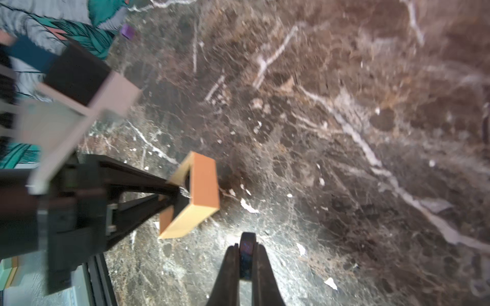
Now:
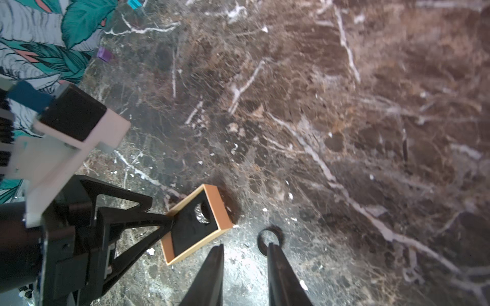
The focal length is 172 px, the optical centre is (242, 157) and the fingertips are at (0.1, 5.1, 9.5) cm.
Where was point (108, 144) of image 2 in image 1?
[115, 113]
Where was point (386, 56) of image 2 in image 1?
[465, 9]
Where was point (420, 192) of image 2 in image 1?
out of view
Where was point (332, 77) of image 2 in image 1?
[384, 41]
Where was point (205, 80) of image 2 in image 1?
[228, 52]
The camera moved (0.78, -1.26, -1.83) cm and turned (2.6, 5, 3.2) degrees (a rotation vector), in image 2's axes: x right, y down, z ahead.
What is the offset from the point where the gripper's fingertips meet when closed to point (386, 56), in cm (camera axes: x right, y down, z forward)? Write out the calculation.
Match in image 1: (465, 9)
Lens distortion: small
With the camera's turn undone = (465, 9) rotated by (-2.6, -5, -3.2) degrees = (415, 25)
Parallax in y = 25 − 56 = -31 px
Pixels from centre = 25 − 157 = -132 px
Depth = (focal length × move down − pixels from centre × move ahead) / parallax = (172 × (-1.26) − (-132) × (-1.83)) / (-31) = (-216.72 − 241.56) / (-31) = -458.28 / (-31) = 14.8 cm
Right of the camera ≈ 12.4 cm
Down from the camera ≈ -8.1 cm
From the fingertips = (right, down, depth) − fingertips = (12.4, -8.1, 14.8) − (0.1, 5.1, 9.5) = (12.3, -13.2, 5.3) cm
Between the fingers? no
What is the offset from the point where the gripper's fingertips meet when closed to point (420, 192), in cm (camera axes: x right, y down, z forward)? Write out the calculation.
Match in image 1: out of view, so can't triangulate
Depth by eye ≈ 12.6 cm
Right of the camera ≈ 13.1 cm
Down from the camera ≈ 2.4 cm
From the fingertips = (right, down, depth) − fingertips = (13.1, 2.4, 12.6) − (0.1, 5.1, 9.5) = (13.0, -2.7, 3.1) cm
Between the fingers? no
